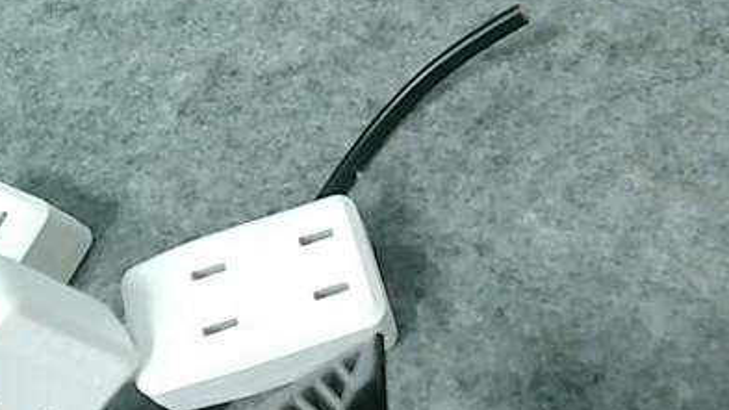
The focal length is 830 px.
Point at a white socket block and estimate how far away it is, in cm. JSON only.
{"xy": [243, 308], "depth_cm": 14.1}
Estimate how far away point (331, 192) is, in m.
0.17
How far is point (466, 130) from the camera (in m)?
0.17
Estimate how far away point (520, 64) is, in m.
0.17
